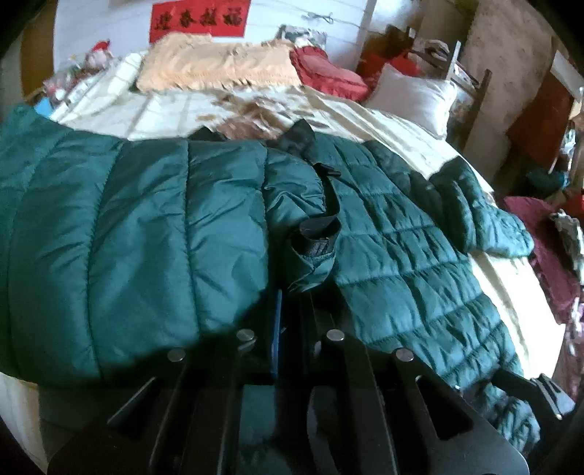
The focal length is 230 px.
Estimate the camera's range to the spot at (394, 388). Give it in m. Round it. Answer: 0.05 meters
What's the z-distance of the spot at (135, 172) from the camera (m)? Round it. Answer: 0.12 meters
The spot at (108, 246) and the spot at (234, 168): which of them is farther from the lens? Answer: the spot at (234, 168)
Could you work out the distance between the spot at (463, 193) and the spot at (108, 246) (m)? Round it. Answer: 0.36 meters
